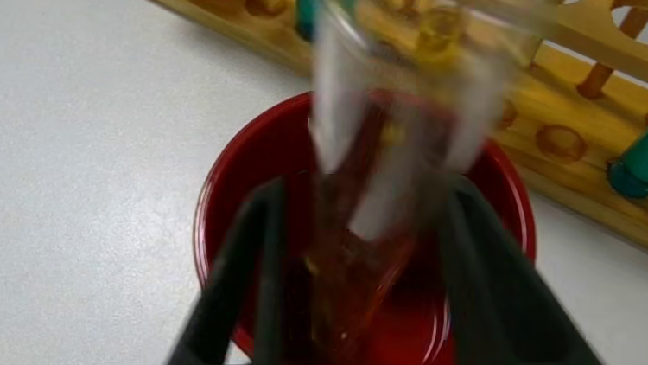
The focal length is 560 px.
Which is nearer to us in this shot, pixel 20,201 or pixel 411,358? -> pixel 411,358
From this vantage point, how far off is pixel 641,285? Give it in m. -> 0.219
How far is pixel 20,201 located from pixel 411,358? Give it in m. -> 0.176
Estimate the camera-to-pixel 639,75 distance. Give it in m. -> 0.166
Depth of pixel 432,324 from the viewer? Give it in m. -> 0.210
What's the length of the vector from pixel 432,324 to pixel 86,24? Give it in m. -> 0.223
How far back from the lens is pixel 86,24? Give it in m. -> 0.287
